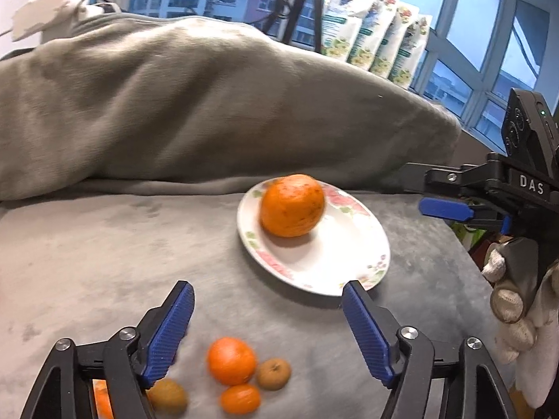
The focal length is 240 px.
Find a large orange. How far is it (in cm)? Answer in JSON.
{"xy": [293, 204], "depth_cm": 23.1}
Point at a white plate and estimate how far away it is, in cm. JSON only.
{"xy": [349, 246], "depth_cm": 28.8}
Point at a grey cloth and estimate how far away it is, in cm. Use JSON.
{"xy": [201, 105], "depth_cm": 24.1}
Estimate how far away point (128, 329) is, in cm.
7.2
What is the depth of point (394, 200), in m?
0.415
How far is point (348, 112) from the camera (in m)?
0.295
